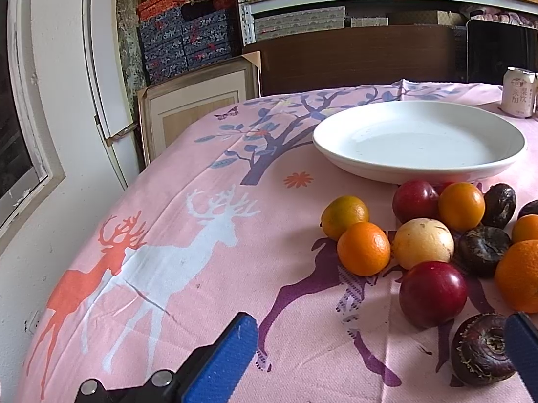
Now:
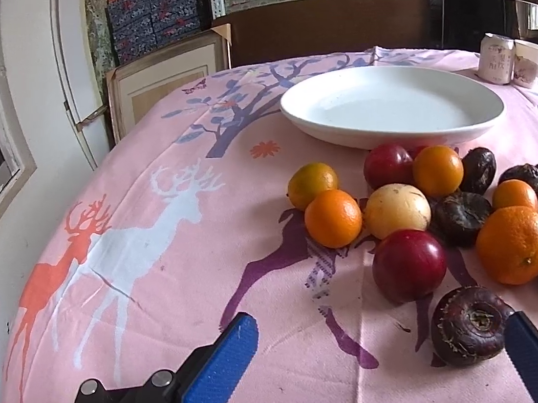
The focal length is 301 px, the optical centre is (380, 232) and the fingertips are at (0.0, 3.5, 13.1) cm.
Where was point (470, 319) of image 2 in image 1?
[486, 343]
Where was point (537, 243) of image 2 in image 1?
out of view
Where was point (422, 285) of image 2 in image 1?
[444, 312]
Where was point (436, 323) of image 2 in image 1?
[455, 346]
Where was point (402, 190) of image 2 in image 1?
[428, 224]
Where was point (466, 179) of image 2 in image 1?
[487, 214]
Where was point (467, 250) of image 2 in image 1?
[487, 280]
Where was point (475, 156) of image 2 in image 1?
[496, 192]
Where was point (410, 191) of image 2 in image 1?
[435, 226]
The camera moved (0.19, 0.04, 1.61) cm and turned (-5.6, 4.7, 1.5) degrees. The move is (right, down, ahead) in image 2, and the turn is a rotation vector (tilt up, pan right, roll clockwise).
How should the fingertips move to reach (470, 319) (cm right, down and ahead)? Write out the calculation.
Match in image 1: (486, 343)
Lens distortion: too large to triangulate
Depth ≈ 13.9 cm
Right of the camera ≈ 4.4 cm
Down from the camera ≈ 4.3 cm
From the fingertips = (right, down, depth) - fingertips = (4.4, 4.3, 13.9) - (0.0, 3.5, 13.1) = (4.4, 0.8, 0.8) cm
Between the fingers? maybe
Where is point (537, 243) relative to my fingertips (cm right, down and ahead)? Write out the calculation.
Match in image 1: out of view, so can't triangulate
Depth ≈ 15.0 cm
Right of the camera ≈ 8.7 cm
Down from the camera ≈ 0.6 cm
From the fingertips = (right, down, depth) - fingertips = (8.7, 0.6, 15.0) - (0.0, 3.5, 13.1) = (8.7, -2.9, 1.9) cm
Between the fingers? no
